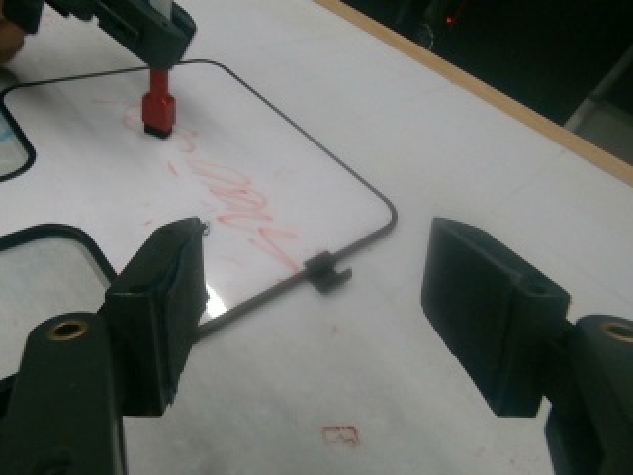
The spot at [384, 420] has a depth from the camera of 170 mm.
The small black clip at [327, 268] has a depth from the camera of 211 mm.
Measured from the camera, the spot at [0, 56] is 228 mm away.
